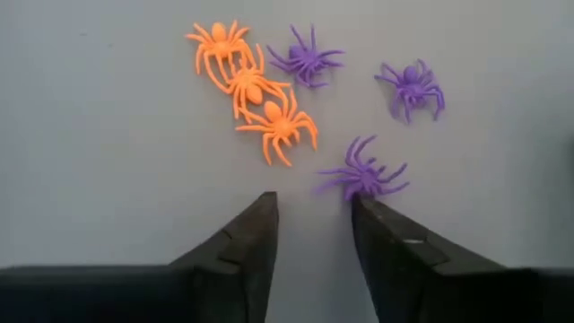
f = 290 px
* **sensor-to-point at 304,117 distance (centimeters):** 11.1
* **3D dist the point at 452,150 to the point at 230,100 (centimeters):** 9.0
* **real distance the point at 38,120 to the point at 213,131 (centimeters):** 6.3
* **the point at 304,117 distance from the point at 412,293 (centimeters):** 6.8
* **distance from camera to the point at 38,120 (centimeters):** 10.5
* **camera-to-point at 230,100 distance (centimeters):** 11.3
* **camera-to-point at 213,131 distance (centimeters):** 10.9
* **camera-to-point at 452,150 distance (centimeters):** 11.6
